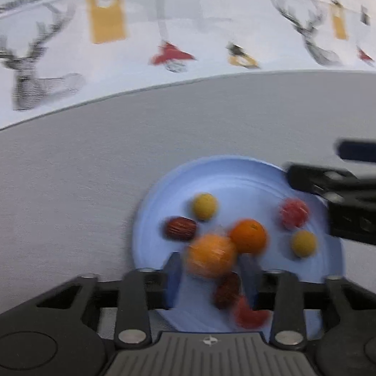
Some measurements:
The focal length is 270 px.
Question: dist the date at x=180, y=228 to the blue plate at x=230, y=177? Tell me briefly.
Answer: Around 86 millimeters, point to point.

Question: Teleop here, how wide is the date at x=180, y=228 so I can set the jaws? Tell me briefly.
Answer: It's about 30 millimeters across.

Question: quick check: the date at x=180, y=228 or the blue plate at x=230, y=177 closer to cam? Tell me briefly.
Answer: I'd say the date.

